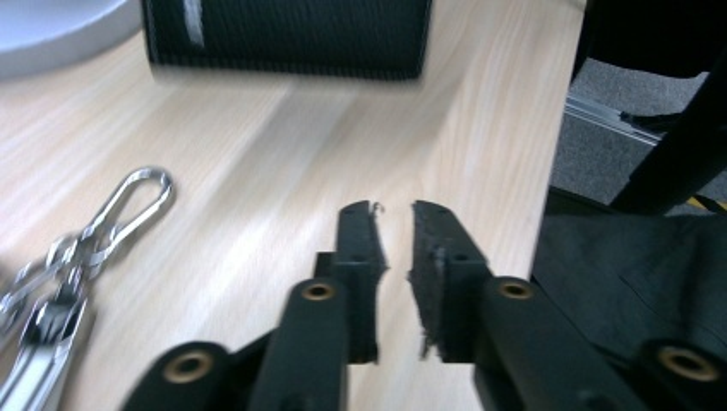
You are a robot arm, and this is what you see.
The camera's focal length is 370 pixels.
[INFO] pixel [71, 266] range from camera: 135 millimeters
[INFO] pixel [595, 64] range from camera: 1249 millimeters
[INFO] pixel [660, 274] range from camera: 267 millimeters
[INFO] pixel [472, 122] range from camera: 207 millimeters
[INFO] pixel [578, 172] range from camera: 993 millimeters
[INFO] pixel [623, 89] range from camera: 1196 millimeters
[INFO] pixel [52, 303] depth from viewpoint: 126 millimeters
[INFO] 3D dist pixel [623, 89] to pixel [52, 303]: 1486 millimeters
